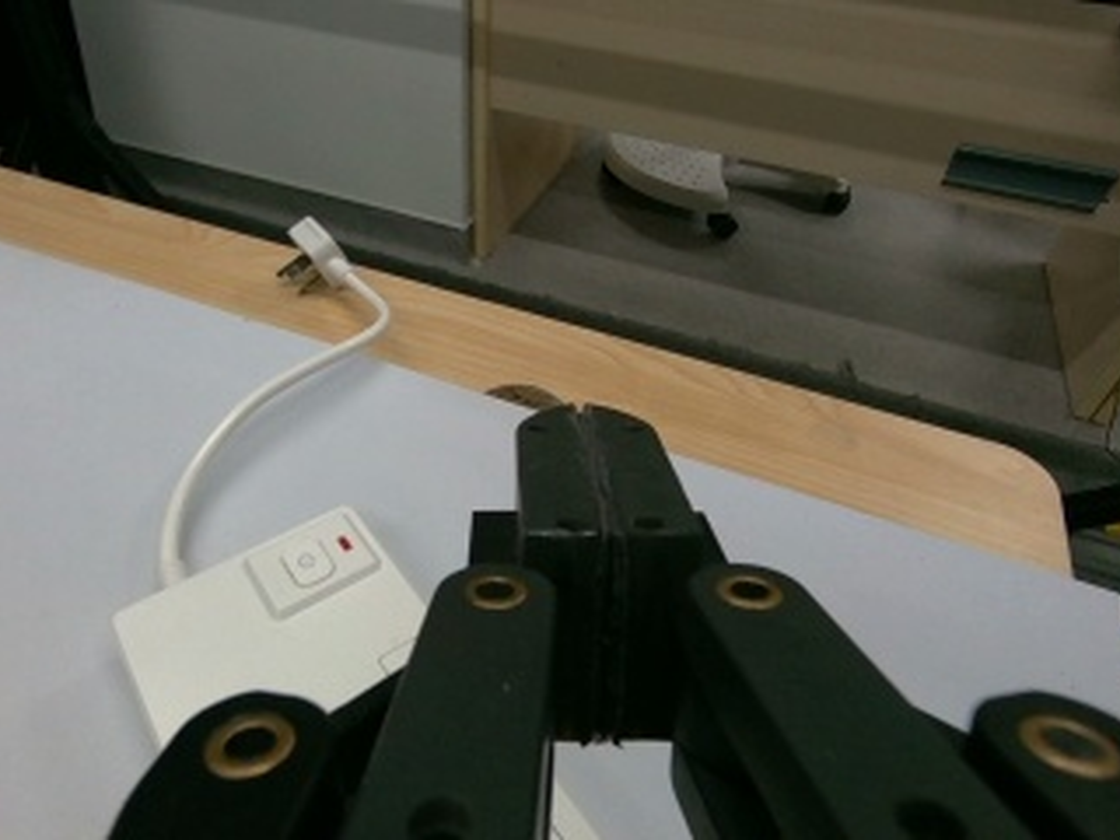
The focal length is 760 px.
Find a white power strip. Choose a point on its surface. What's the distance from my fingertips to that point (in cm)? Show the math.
Where the fingertips would meet: pixel (572, 477), depth: about 11.2 cm
White power strip: pixel (295, 621), depth: about 23.6 cm
Ahead = object depth - fingertip depth = 23.6 - 11.2 = 12.4 cm
Right of the fingertips: about -7.6 cm
Down from the fingertips: about 5.4 cm
Straight-line distance = sqrt(ahead^2 + right^2 + down^2) = sqrt(12.4^2 + (-7.6)^2 + 5.4^2) = 15.5 cm
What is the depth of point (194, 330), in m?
0.382
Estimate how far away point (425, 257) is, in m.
1.623
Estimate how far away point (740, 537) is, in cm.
29.8
